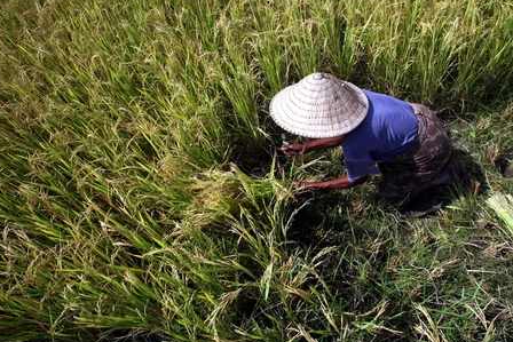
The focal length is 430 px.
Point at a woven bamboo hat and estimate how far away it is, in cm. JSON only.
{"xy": [320, 106], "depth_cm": 175.5}
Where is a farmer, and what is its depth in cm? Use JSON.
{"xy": [367, 135], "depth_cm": 185.5}
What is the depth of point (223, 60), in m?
2.252
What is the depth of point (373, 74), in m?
2.526
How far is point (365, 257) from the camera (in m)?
1.973
